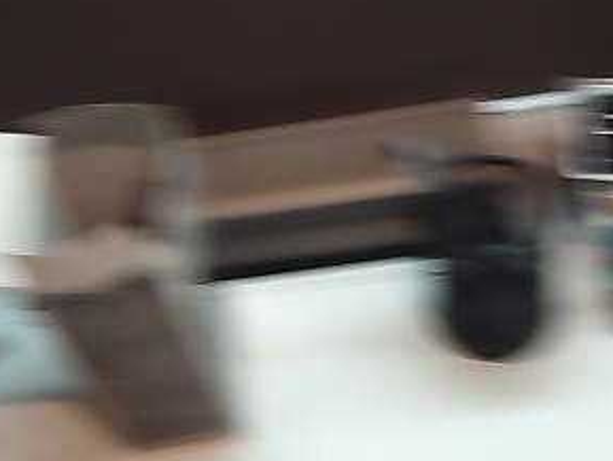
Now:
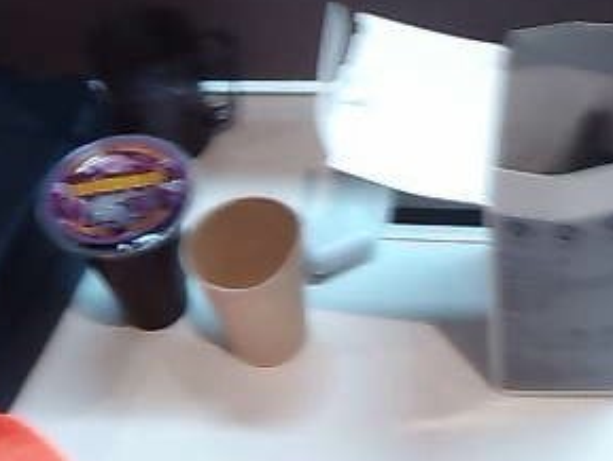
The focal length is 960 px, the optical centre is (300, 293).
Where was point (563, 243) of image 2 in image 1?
[113, 310]
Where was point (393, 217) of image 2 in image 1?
[35, 302]
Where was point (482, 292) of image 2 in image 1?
hidden
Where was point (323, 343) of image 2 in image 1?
out of view
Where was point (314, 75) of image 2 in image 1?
out of view
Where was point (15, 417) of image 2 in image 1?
out of view
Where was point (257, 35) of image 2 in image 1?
out of view
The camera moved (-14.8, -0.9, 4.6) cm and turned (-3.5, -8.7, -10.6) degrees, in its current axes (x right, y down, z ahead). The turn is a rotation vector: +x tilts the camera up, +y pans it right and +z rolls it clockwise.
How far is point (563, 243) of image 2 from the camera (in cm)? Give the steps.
Match in image 1: (113, 310)
Lens distortion: small
Corrected for the turn = (113, 310) rotated by (3.5, 8.7, 10.6) degrees = (266, 231)
Parallax in x = 266 − 563 = -297 px
Pixels from centre = 266 − 300 = -34 px
Depth = (focal length × move right − pixels from centre × move ahead) / parallax = (960 × (-14.8) − (-34) × 4.6) / (-297) = (-14208 − (-156.4)) / (-297) = -14051.6 / (-297) = 47.3 cm
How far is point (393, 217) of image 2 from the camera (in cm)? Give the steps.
Match in image 1: (35, 302)
Lens distortion: small
Corrected for the turn = (35, 302) rotated by (3.5, 8.7, 10.6) degrees = (194, 210)
Parallax in x = 194 − 393 = -199 px
Pixels from centre = 194 − 300 = -106 px
Depth = (focal length × move right − pixels from centre × move ahead) / parallax = (960 × (-14.8) − (-106) × 4.6) / (-199) = (-14208 − (-487.6)) / (-199) = -13720.4 / (-199) = 68.9 cm
